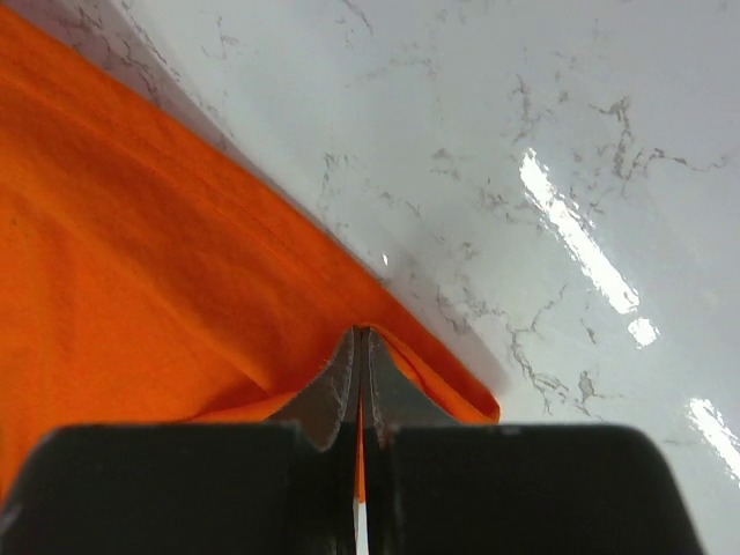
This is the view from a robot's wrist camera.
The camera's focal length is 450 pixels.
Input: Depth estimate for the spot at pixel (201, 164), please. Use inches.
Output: Its depth is about 6.4 inches.
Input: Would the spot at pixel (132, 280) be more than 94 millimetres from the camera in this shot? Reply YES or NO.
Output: YES
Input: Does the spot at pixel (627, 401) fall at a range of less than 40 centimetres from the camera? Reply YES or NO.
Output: YES
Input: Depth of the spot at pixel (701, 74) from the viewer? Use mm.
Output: Approximately 129 millimetres.
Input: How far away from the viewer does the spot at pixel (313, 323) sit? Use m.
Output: The camera is 0.175 metres from the spot at pixel (313, 323).
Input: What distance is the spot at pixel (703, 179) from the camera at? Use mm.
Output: Maybe 138 millimetres.
